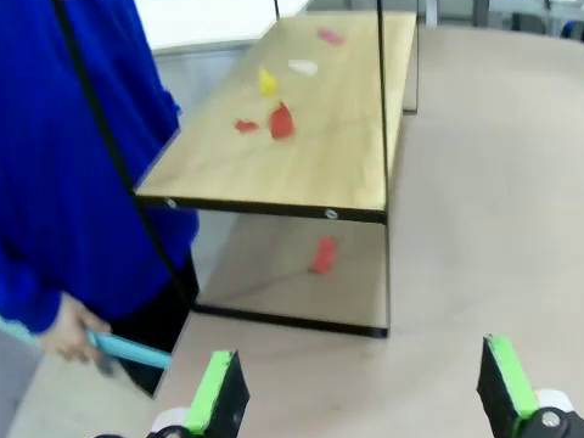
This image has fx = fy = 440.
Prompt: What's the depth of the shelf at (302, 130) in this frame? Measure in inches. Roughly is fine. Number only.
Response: 14

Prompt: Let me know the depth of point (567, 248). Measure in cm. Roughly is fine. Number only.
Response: 43

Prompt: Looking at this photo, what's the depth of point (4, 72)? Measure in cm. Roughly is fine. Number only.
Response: 41

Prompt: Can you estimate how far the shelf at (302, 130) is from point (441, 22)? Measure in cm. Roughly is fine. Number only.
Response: 344

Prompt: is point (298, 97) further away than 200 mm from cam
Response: yes

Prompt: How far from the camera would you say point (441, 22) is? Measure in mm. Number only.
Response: 3214

